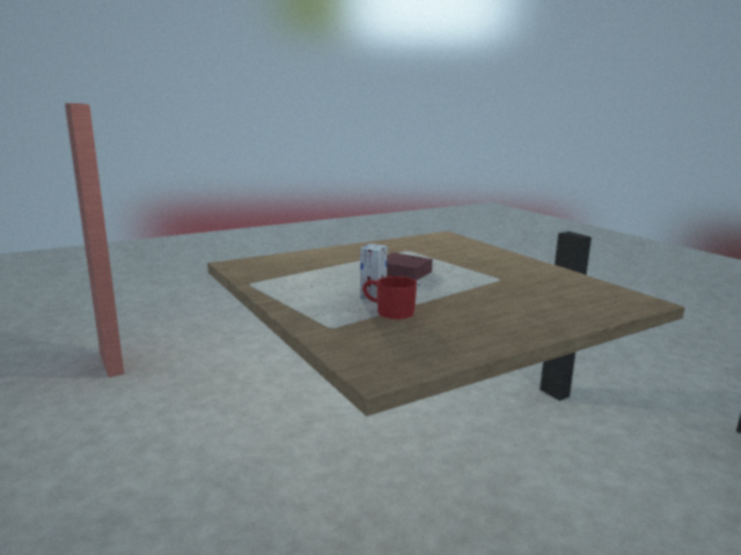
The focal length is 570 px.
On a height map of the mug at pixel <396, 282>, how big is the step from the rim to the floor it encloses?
roughly 6 cm

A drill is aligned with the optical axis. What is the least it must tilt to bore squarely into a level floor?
roughly 72°

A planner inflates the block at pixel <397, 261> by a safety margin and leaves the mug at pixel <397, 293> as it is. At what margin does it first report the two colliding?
roughly 17 cm

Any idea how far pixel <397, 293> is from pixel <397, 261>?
roughly 30 cm

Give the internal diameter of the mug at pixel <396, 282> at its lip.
roughly 8 cm

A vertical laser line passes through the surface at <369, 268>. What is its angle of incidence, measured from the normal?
roughly 90°

